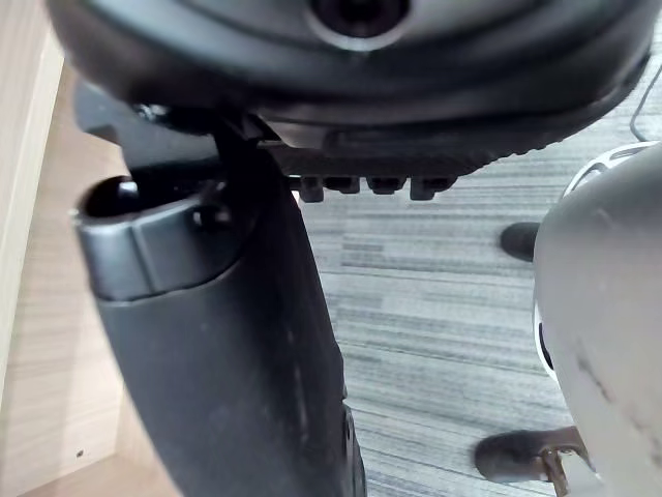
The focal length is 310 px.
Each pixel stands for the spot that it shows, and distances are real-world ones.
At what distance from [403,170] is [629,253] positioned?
0.384ft

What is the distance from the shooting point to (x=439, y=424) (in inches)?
22.81

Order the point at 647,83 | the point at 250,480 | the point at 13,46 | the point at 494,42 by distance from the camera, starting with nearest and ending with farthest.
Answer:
the point at 494,42 → the point at 250,480 → the point at 13,46 → the point at 647,83

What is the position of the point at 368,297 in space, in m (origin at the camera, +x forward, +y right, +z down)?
(0.655, 0.063, 0.092)

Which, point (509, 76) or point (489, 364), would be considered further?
point (489, 364)

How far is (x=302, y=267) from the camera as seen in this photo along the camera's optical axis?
0.227ft

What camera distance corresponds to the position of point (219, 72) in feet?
0.135

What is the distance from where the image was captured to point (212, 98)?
4.6 cm

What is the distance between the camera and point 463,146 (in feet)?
0.206

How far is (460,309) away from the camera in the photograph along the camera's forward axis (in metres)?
0.587

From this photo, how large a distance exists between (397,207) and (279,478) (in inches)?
24.34

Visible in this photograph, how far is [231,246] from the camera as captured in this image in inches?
2.03

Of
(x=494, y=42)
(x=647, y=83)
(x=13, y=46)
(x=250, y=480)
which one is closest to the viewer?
(x=494, y=42)

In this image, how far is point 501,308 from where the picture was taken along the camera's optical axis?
56.1cm

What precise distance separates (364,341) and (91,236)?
2.084 feet

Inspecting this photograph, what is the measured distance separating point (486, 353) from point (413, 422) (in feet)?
0.627

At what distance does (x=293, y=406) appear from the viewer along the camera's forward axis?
0.064 meters

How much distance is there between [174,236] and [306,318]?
32 millimetres

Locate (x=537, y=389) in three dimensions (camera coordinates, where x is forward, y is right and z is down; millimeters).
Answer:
(528, 334, 229)

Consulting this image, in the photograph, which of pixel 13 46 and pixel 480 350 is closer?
pixel 13 46

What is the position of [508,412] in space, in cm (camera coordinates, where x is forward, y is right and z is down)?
(54.0, 29.1, 27.3)

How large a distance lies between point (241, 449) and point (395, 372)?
23.79 inches

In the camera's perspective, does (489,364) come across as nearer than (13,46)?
No
